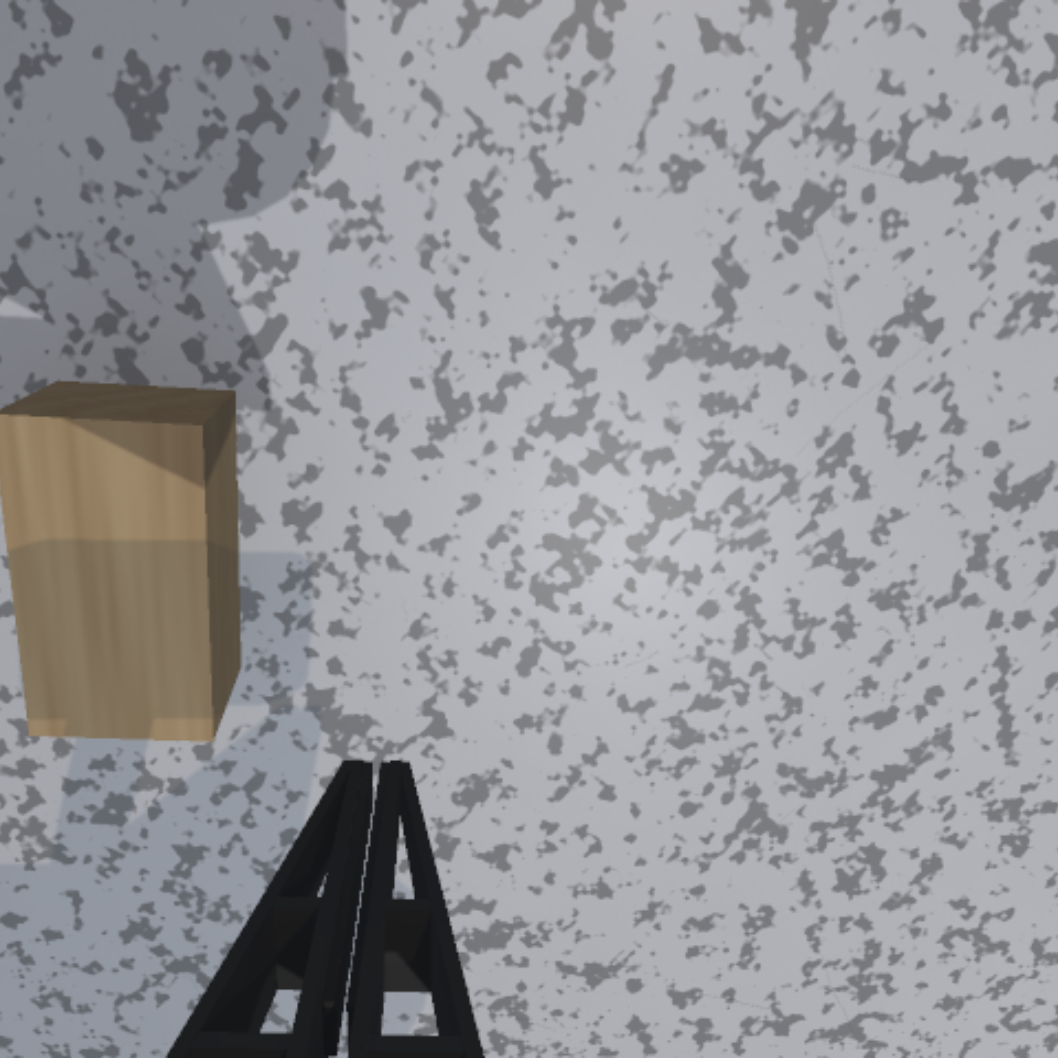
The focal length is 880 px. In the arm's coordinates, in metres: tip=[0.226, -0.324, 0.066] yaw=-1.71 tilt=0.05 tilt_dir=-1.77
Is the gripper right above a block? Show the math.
Block: pixel (122, 556)
Where the gripper would land: (392, 548)
Gap right in the picture ≈ -0.052 m
Gap up in the picture ≈ 0.011 m
Picture right, in the arm's axes = (cos(yaw), sin(yaw)) = (cos(-1.71), sin(-1.71)) = (-0.139, -0.990)
Picture up, in the arm's axes = (-sin(yaw), cos(yaw)) = (0.990, -0.139)
Move = gap right * picture right + gap up * picture up = -0.052 * (-0.139, -0.990) + 0.011 * (0.990, -0.139) = (0.018, 0.050) m
New position = tip + move = (0.226, -0.324) + (0.018, 0.050) = (0.244, -0.274) m
Length of the move = sqrt(0.018^2 + 0.050^2) = 0.053 m
Lined up (within 0.02 m)? 0.053 >= 0.02, so no
